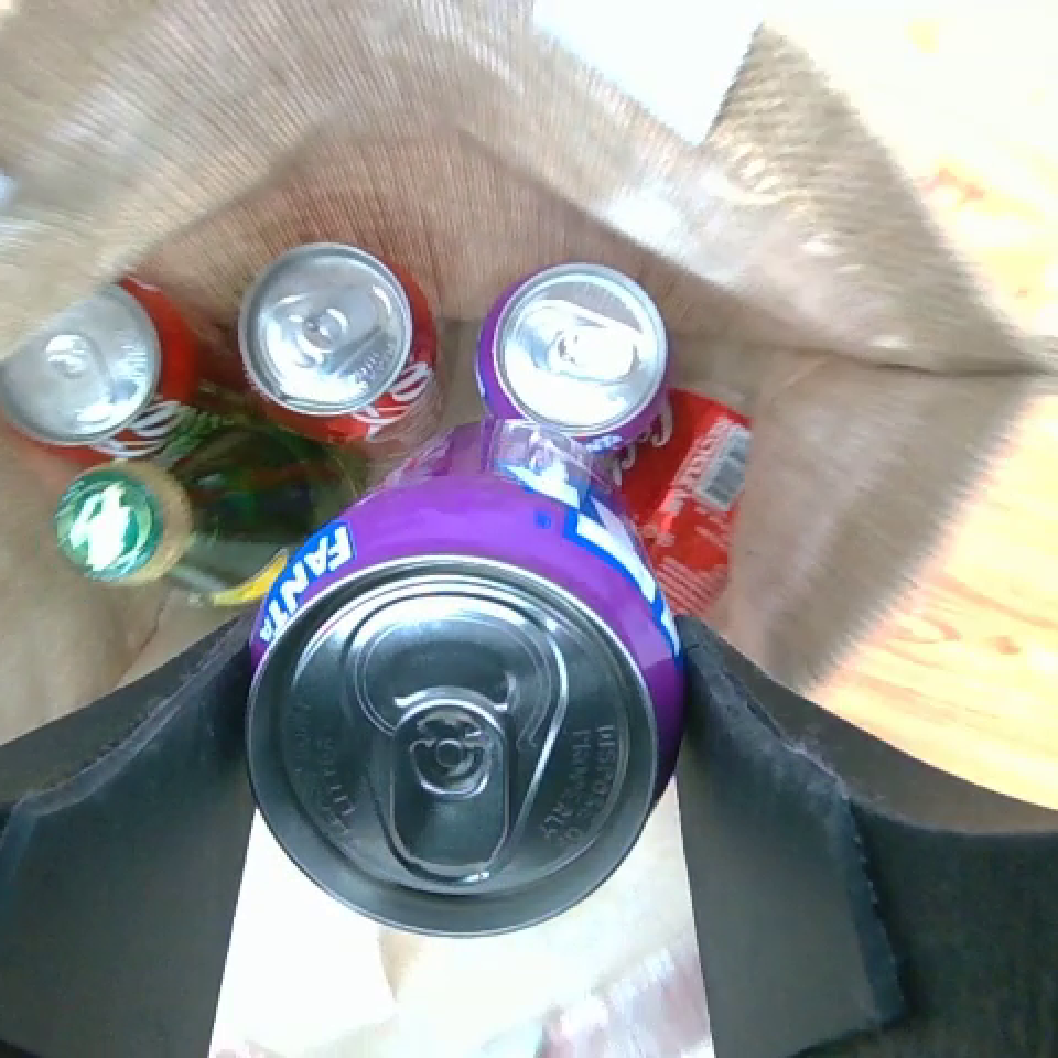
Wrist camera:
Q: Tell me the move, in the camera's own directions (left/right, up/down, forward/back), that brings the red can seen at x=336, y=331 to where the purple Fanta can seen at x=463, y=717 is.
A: Right 4.8cm; down 8.4cm; back 15.8cm
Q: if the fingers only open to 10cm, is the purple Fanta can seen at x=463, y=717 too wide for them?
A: No
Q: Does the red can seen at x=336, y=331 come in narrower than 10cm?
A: Yes
